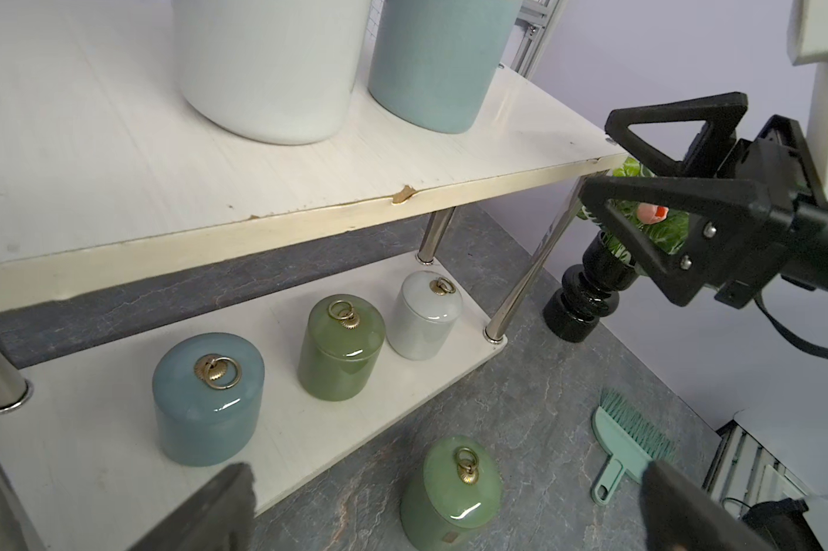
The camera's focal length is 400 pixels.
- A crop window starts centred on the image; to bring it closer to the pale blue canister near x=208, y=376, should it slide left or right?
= left
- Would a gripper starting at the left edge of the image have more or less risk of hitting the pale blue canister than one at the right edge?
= more
